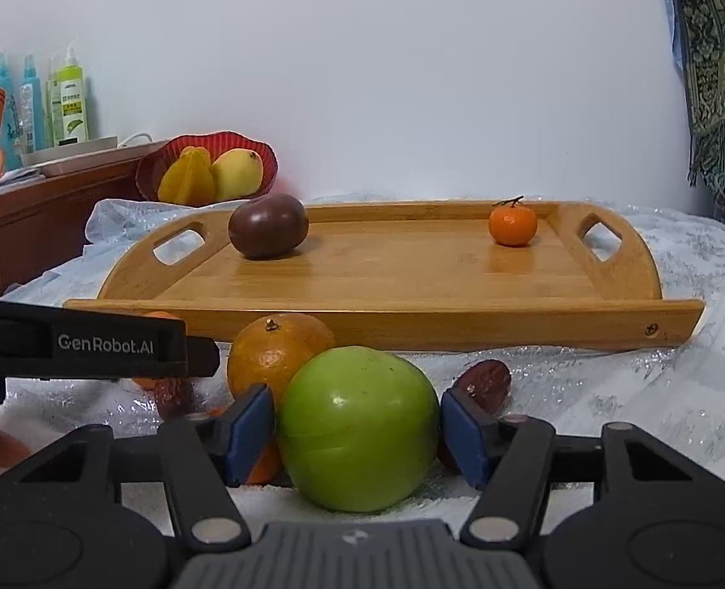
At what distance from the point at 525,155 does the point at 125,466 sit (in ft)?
2.54

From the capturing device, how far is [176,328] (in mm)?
155

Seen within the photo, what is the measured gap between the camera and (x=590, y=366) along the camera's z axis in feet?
0.71

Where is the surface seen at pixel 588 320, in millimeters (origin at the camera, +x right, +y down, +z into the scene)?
(112, 13, 217)

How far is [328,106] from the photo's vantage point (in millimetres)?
764

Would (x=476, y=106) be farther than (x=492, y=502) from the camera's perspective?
Yes

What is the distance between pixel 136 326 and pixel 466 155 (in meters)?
0.71

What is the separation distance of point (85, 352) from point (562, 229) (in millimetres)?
375

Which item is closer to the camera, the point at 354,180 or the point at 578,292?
the point at 578,292

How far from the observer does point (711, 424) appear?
0.17m

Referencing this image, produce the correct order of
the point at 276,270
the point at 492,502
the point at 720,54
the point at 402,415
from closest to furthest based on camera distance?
1. the point at 492,502
2. the point at 402,415
3. the point at 276,270
4. the point at 720,54

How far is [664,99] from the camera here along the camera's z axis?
64.7 centimetres

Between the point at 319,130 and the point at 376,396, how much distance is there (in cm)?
73.1

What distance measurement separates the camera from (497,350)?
0.23 meters

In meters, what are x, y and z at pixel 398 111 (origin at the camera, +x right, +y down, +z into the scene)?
(0.060, -0.303, 0.748)

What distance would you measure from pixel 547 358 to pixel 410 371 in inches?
4.70

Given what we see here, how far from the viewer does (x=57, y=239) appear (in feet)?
1.73

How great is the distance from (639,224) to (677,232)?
48 mm

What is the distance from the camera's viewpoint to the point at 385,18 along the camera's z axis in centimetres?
69.1

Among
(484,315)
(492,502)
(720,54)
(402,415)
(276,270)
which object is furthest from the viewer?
(720,54)

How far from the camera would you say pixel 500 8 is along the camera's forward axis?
0.65 m

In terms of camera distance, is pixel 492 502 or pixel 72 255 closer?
pixel 492 502

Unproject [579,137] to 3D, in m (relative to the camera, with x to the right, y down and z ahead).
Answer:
(0.365, -0.261, 0.706)
